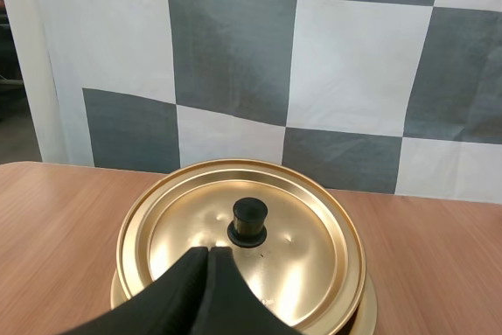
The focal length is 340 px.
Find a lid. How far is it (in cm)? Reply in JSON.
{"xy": [290, 235], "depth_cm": 24.2}
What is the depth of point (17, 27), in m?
0.45
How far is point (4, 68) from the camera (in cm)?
293.5
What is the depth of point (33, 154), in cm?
208.4
